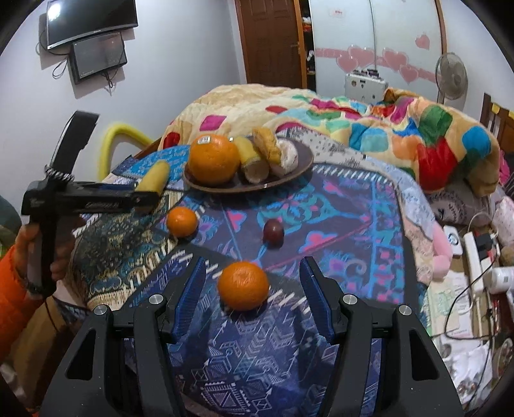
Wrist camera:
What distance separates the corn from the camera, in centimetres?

26.5 centimetres

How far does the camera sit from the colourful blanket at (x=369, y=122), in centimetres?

50.0 centimetres

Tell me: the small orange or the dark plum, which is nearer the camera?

The small orange

